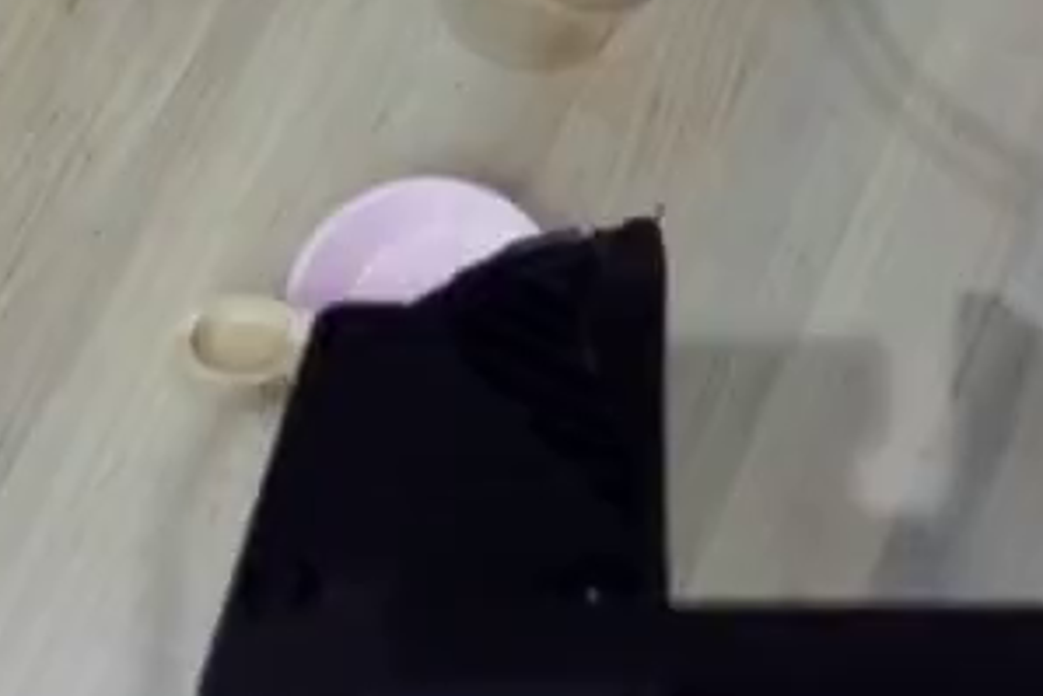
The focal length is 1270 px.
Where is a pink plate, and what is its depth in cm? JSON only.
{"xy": [418, 229], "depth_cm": 36.2}
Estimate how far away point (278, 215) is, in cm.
36.9
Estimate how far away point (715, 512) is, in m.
0.357
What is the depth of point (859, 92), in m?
0.388
